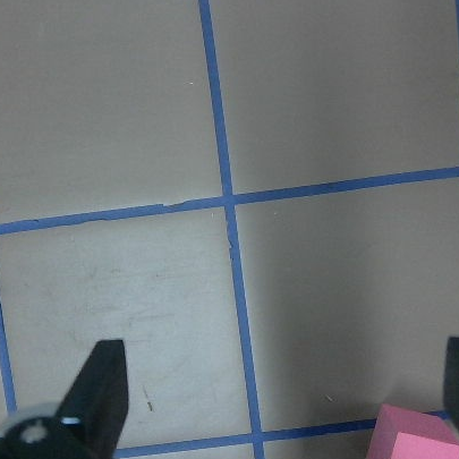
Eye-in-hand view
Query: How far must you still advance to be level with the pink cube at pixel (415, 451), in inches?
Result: 10.5 inches
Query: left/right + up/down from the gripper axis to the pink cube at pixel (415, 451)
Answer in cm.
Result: Right 13.0 centimetres, down 22.2 centimetres
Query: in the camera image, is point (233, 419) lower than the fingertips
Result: Yes
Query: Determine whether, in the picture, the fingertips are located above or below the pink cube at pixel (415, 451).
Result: Above
